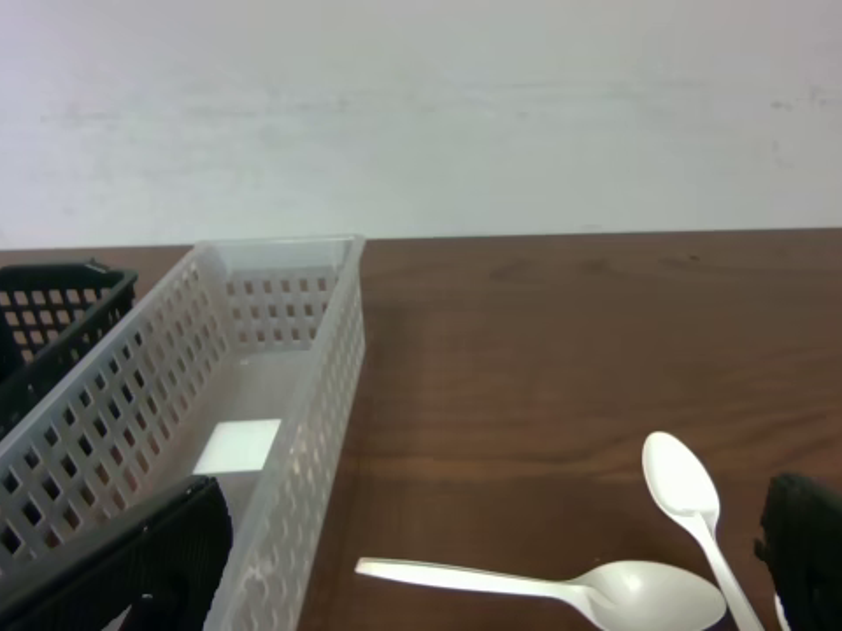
Compared with the right side of the image, does the left side show more or less of the white basket at <237, 347>?
more

For someone standing behind the camera and looking the same way, is the white basket at <237, 347> to their left or right?
left

